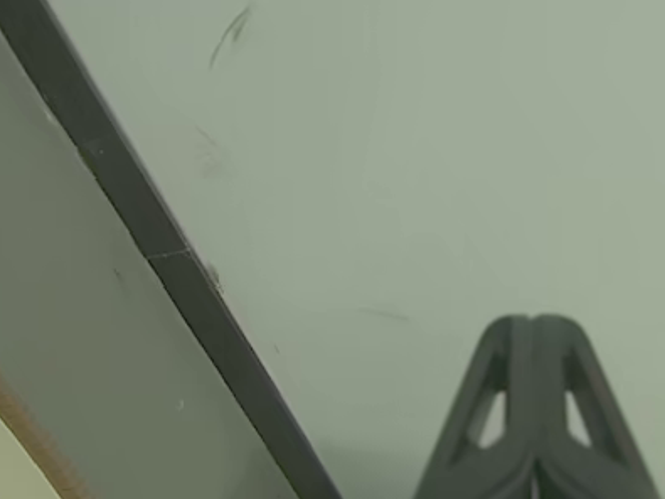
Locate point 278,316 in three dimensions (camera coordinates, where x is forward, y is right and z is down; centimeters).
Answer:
(74.9, -4.3, 5.8)

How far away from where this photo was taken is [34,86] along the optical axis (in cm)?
68.3

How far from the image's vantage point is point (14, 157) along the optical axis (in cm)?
65.8

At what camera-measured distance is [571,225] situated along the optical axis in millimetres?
586

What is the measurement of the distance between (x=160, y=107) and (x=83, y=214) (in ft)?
0.360

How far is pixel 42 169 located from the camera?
26.63 inches

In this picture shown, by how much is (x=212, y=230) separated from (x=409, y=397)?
22.4cm

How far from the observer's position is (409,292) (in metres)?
0.679

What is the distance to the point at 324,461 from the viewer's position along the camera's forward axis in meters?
0.843

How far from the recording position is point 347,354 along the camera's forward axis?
2.449 feet

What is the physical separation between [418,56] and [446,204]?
118 millimetres

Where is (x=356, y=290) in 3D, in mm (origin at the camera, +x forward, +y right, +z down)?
(700, 21, 35)

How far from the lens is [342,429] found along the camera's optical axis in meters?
0.807

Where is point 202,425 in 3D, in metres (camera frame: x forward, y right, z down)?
(0.780, -0.110, 0.156)

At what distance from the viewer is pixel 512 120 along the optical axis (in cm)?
55.7

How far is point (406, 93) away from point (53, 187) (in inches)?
11.12
